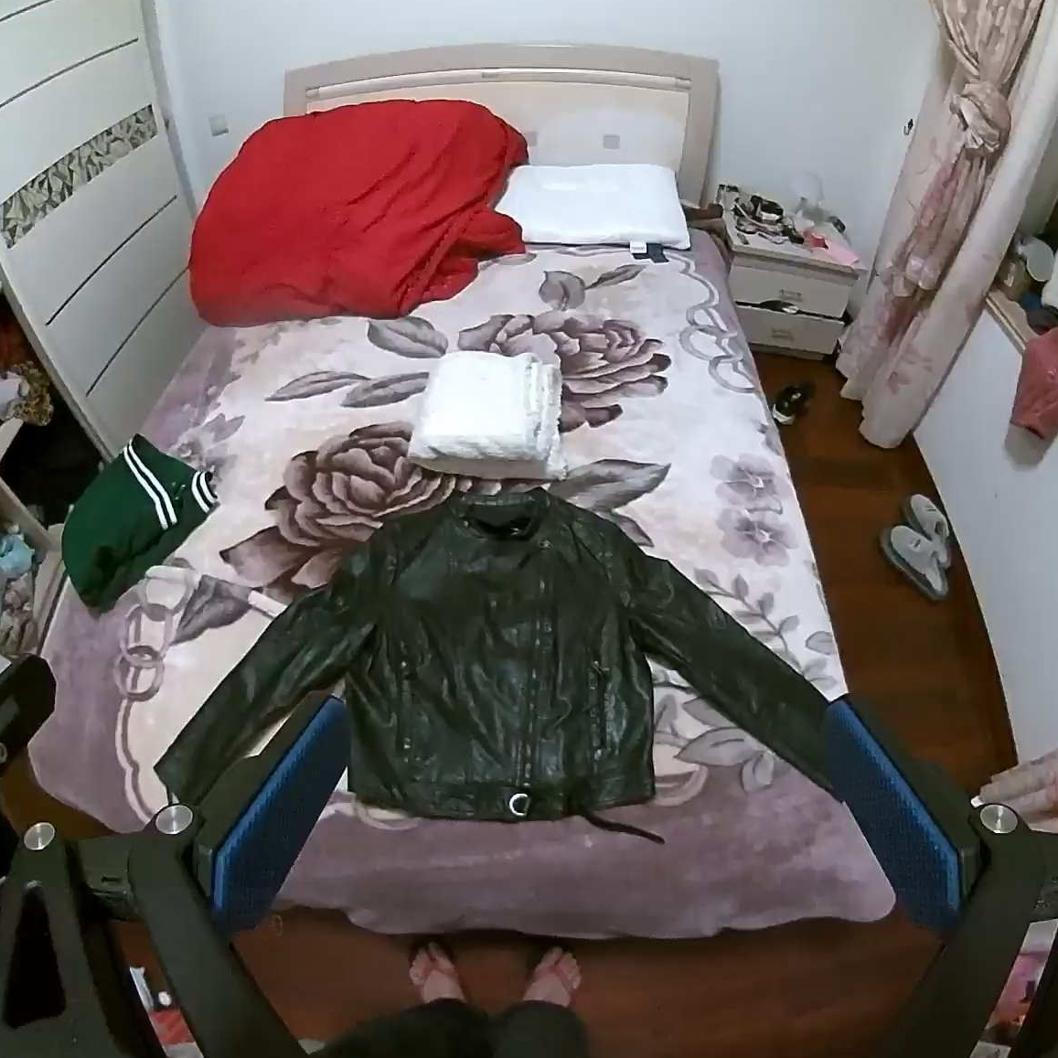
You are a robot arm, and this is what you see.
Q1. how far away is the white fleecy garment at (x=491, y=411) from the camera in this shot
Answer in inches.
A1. 34.6 in.

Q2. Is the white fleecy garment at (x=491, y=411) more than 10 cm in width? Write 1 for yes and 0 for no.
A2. 1

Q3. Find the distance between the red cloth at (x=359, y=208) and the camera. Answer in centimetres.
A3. Maybe 109.8 cm.

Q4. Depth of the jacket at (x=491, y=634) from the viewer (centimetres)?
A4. Somewhere near 73.3 cm.

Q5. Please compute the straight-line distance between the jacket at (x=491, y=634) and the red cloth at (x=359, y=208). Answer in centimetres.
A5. ~106.4 cm

